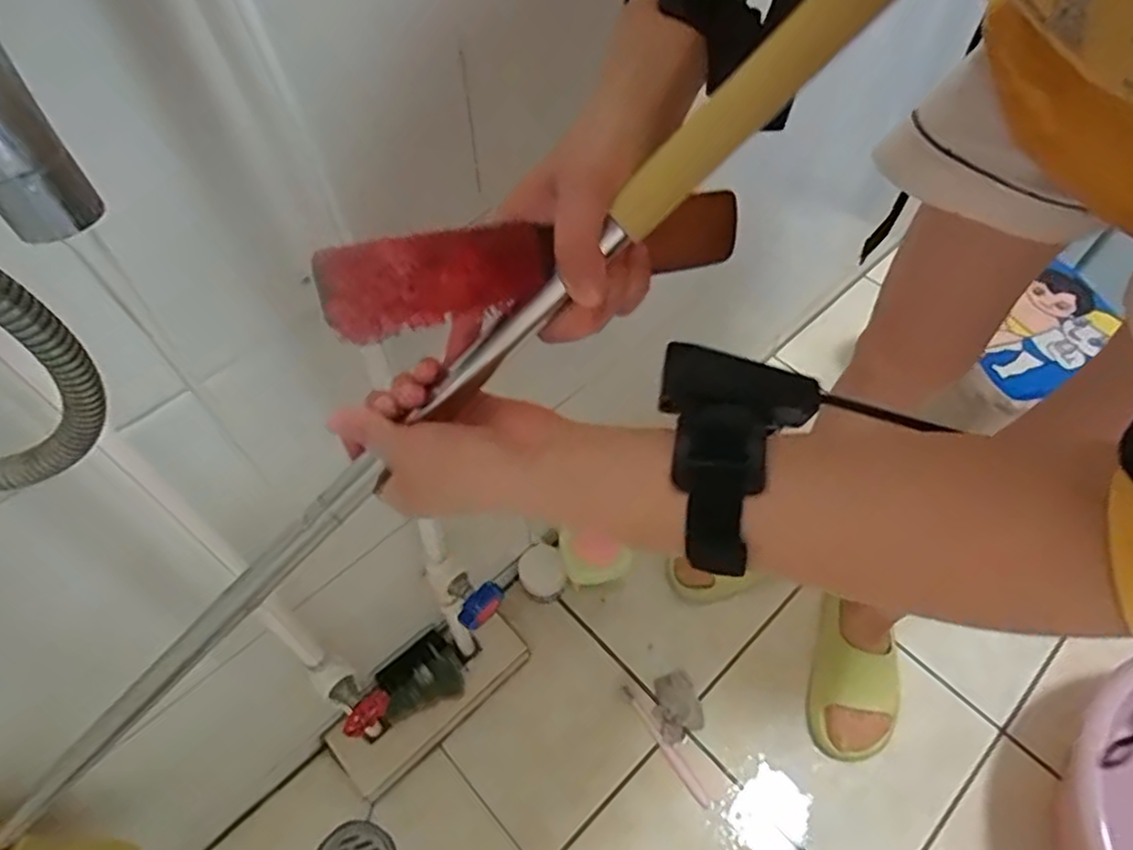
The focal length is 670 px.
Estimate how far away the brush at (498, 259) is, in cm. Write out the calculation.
Opposite edges: (319, 302), (736, 222)
Real size across the line of sight: about 20.1 cm
Size in the image = sqrt((736 - 319)^2 + (302 - 222)^2) = 425 px
Depth = focal length * real size / size in the image = 670 * 20.1 / 425 = 31.7 cm
